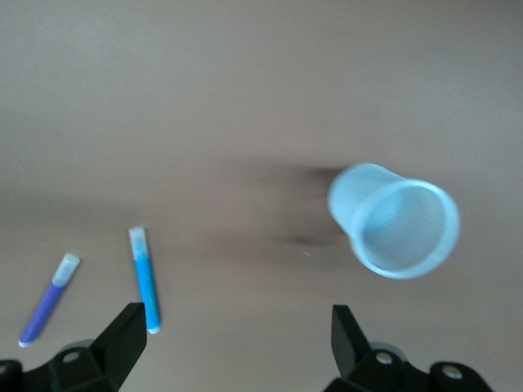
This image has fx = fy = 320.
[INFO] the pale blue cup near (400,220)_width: 85 mm
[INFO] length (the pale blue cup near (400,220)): 126 mm
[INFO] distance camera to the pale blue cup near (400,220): 344 mm
